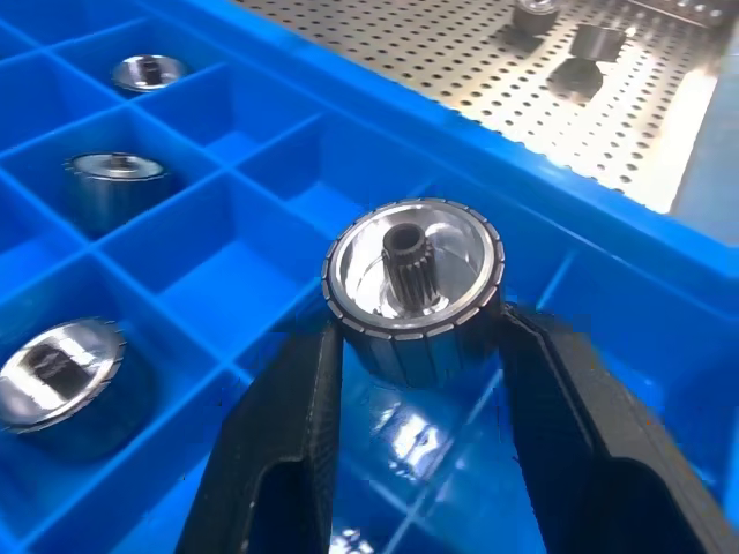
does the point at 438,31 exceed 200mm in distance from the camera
yes
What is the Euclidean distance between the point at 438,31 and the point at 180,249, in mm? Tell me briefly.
The point at 438,31 and the point at 180,249 sit about 313mm from each other.
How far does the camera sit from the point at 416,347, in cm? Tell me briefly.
The depth of the point at 416,347 is 8.9cm.
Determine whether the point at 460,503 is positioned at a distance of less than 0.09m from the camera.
no
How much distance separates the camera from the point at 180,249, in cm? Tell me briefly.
The distance between the lens and the point at 180,249 is 16.2cm.
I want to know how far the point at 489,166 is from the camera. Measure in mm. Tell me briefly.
The distance from the camera to the point at 489,166 is 152mm.
